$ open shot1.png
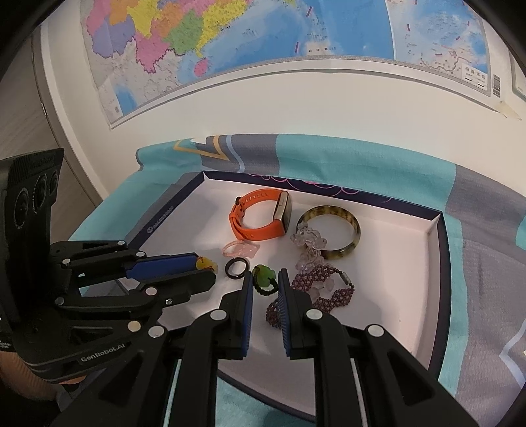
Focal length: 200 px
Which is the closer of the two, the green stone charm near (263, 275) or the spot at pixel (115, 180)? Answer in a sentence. Comparing the green stone charm near (263, 275) with the spot at pixel (115, 180), the nearer to the camera is the green stone charm near (263, 275).
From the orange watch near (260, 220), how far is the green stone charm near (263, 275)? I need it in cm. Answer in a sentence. The Euclidean distance from the orange watch near (260, 220) to the green stone charm near (263, 275) measures 9.5 cm.
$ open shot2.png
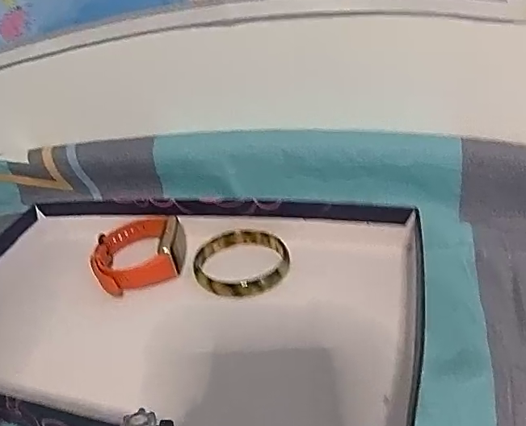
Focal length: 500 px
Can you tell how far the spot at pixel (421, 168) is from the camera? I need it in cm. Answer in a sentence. From the viewpoint of this photo, the spot at pixel (421, 168) is 37.1 cm away.
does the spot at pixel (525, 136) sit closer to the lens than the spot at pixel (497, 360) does no
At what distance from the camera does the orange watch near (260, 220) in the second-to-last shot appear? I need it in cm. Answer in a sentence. The camera sees the orange watch near (260, 220) in the second-to-last shot at a depth of 21.7 cm.
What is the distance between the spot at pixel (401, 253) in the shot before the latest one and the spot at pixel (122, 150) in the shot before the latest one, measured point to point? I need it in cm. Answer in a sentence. The straight-line distance between the spot at pixel (401, 253) in the shot before the latest one and the spot at pixel (122, 150) in the shot before the latest one is 80.6 cm.
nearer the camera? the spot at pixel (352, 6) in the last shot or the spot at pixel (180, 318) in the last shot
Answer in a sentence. Depth-wise, of the spot at pixel (352, 6) in the last shot and the spot at pixel (180, 318) in the last shot, the nearer is the spot at pixel (180, 318) in the last shot.
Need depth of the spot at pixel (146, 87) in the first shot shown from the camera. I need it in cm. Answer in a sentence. The z-distance from the camera to the spot at pixel (146, 87) in the first shot shown is 30.7 cm.
